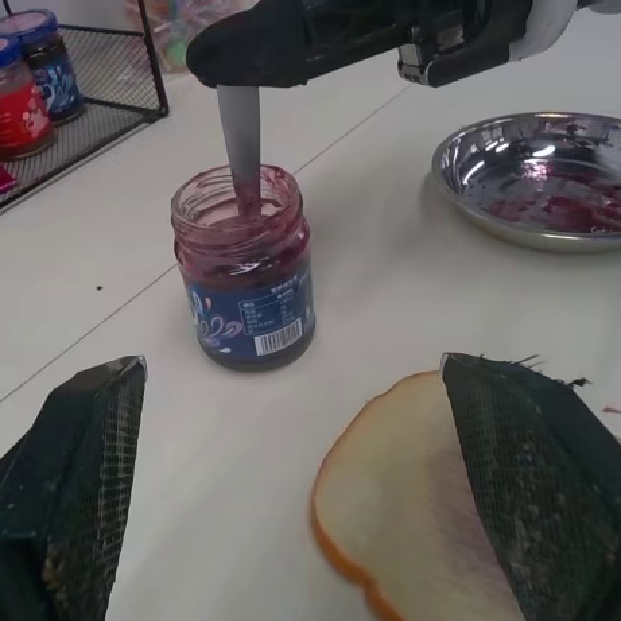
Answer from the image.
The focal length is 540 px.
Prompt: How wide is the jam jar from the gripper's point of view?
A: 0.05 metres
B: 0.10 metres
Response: A

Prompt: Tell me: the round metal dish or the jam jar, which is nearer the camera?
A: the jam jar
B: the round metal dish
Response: A

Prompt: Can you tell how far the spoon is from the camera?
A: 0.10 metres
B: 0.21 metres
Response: B

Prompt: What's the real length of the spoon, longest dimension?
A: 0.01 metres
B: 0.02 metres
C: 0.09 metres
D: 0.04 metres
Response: D

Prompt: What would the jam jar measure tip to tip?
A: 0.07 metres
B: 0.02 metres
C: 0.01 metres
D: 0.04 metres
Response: A

